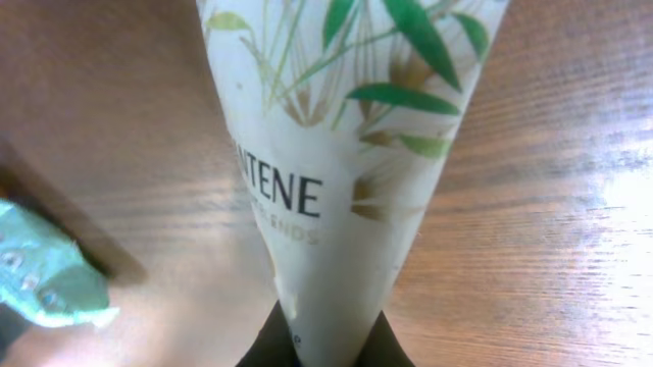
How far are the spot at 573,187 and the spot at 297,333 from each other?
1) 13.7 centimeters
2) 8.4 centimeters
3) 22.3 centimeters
2)
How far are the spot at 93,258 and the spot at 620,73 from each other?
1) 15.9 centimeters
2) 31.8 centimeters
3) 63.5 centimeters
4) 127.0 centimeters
2)
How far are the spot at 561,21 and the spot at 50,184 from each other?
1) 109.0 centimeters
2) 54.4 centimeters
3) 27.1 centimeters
3)
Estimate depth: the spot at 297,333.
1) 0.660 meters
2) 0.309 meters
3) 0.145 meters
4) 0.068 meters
4)
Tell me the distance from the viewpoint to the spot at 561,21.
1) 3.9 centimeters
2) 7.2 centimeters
2)
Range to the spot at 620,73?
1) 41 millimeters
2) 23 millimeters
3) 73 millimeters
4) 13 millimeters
3)
